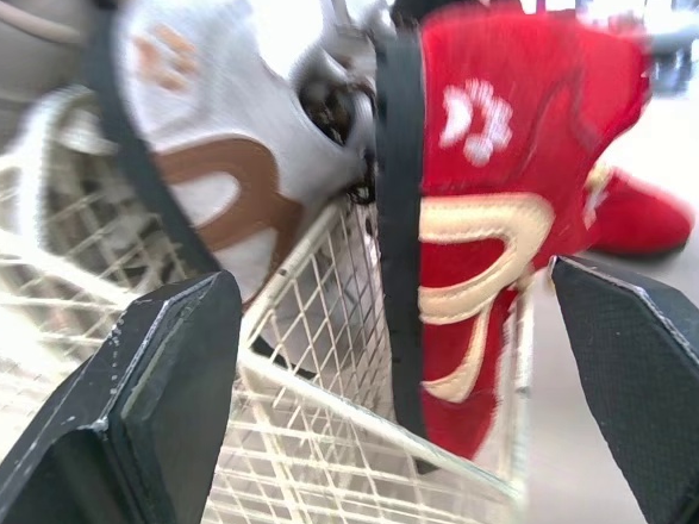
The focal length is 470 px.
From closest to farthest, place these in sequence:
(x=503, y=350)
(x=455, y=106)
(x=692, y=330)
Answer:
(x=692, y=330), (x=455, y=106), (x=503, y=350)

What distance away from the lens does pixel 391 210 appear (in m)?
0.122

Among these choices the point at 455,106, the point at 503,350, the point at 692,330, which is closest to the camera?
the point at 692,330

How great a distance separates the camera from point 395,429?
5.28 inches

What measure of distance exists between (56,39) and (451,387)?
0.158 meters

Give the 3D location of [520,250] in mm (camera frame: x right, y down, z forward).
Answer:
(45, -3, 124)

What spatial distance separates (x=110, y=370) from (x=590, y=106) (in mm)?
113

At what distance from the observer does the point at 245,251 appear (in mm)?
154

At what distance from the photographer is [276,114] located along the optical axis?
128 millimetres

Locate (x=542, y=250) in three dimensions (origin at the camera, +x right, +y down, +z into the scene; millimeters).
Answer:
(53, -3, 127)

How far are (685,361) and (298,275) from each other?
11.7cm

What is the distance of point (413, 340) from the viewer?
0.146 metres

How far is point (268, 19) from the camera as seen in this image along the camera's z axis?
4.77 inches

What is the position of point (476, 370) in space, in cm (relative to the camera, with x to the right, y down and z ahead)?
(4.2, 3.6, 15.5)

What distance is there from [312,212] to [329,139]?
1.04 inches

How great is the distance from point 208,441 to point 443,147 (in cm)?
8.1

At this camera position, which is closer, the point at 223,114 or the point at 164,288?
the point at 164,288

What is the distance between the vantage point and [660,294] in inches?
2.80

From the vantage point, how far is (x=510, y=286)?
13.6cm

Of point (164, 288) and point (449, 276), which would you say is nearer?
point (164, 288)

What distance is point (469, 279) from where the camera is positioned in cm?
13.0

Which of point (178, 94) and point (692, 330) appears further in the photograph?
point (178, 94)

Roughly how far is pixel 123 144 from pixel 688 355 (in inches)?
5.34
